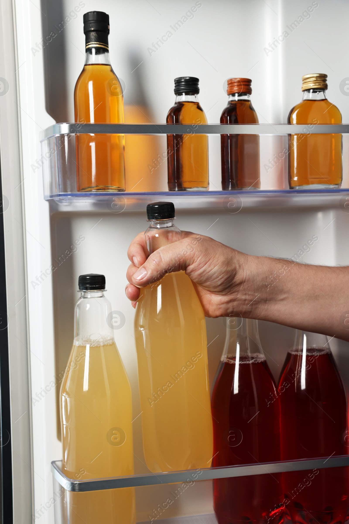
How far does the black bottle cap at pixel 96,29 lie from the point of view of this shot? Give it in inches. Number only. 24.9
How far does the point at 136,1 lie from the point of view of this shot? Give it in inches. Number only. 28.0
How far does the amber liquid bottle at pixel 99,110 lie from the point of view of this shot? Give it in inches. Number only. 25.1
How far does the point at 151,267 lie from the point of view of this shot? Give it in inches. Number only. 23.9
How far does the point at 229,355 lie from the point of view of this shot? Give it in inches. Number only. 27.2
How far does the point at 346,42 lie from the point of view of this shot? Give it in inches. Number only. 29.5
